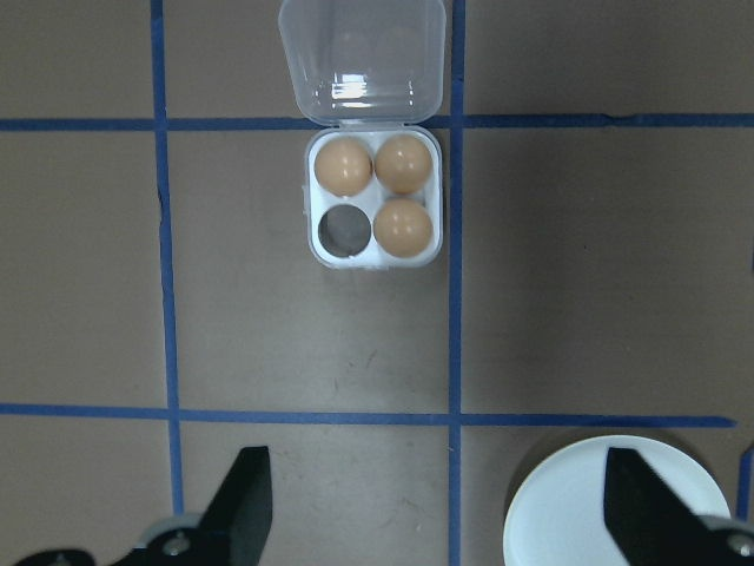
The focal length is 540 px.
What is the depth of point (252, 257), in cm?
44.2
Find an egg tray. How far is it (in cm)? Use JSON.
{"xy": [331, 232], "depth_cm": 41.5}
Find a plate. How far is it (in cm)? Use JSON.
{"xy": [556, 527], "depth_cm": 44.6}
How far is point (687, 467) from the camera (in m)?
0.433
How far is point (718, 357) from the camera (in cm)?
43.2
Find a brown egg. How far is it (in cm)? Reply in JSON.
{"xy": [402, 221], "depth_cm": 38.5}
